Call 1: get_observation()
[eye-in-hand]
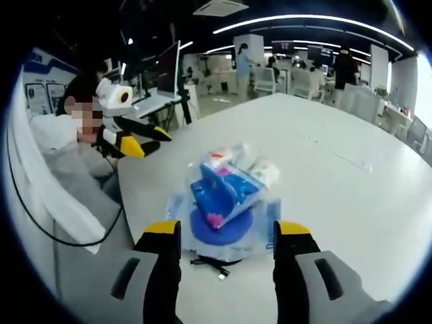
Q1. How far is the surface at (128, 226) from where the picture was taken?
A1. 25.3 centimeters

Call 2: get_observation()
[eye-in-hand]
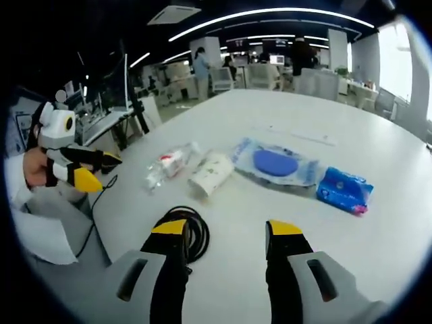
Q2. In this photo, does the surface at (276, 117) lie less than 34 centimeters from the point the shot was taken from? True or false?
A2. False

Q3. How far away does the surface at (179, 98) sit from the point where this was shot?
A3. 431.2 centimeters

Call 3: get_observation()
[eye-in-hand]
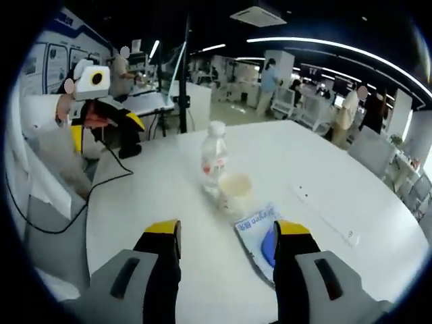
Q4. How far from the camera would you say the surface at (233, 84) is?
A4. 440.0 centimeters

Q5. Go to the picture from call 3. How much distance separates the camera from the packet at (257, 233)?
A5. 26.2 centimeters

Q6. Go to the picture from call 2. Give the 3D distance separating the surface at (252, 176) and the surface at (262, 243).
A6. 15.2 centimeters

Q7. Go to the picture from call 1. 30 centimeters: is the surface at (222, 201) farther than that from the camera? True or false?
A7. False

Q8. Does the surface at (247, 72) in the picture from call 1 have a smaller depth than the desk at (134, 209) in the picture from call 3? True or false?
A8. False

